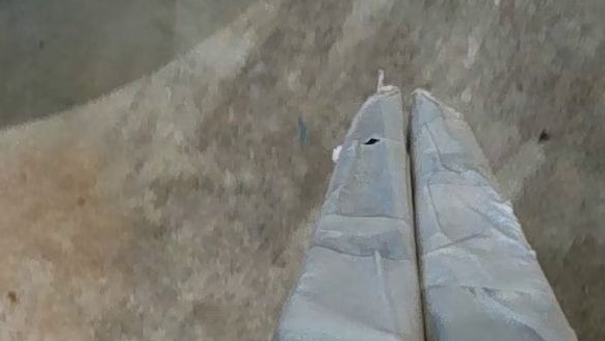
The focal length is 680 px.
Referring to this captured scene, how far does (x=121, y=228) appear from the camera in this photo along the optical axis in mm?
678

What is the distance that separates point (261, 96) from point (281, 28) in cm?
7.7

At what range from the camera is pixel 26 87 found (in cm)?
70.6

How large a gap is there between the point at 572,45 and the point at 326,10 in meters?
0.26

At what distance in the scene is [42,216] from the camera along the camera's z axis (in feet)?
2.23

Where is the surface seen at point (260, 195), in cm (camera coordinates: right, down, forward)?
(-4.2, 2.6, 68.3)

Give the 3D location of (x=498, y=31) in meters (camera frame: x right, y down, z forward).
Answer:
(0.208, -0.147, 0.708)

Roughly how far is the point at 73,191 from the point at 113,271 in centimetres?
9.0

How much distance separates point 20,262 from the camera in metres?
0.67

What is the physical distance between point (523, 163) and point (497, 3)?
0.18m

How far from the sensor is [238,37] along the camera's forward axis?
712mm

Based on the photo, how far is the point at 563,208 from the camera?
67.4 centimetres

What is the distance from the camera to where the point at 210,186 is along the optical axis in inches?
26.96

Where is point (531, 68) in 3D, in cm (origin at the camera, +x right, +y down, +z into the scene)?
(24.2, -10.8, 70.0)

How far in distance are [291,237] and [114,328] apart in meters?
0.19

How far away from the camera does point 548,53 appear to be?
27.66 inches

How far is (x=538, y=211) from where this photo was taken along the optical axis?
2.211 ft

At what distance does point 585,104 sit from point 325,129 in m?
0.27
